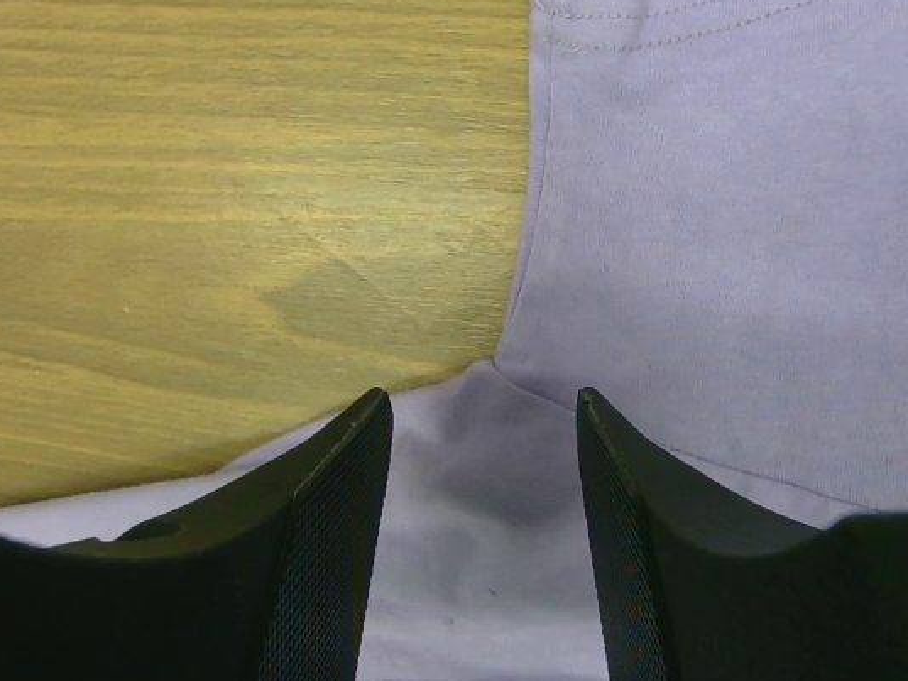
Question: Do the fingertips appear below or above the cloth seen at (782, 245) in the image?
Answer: below

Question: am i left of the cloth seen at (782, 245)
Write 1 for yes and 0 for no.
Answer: 1

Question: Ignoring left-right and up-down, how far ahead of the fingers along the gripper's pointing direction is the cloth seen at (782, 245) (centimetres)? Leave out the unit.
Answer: 3

